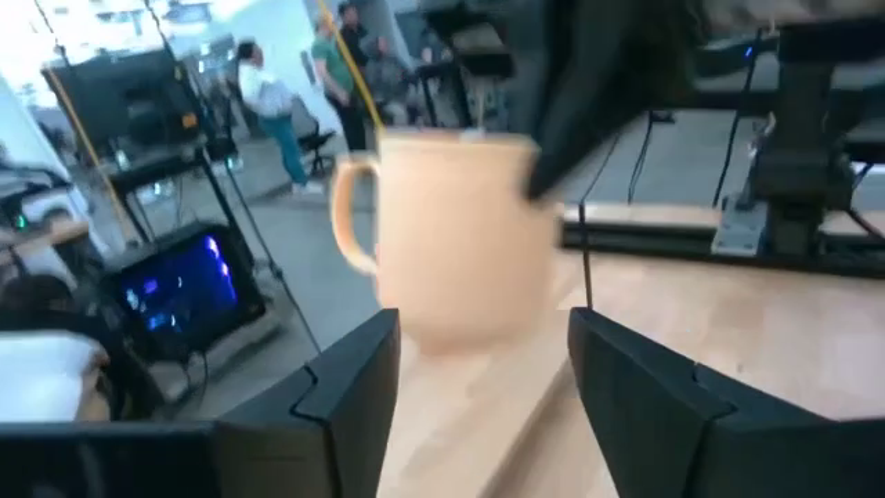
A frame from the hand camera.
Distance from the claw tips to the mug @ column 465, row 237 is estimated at 7.1cm.
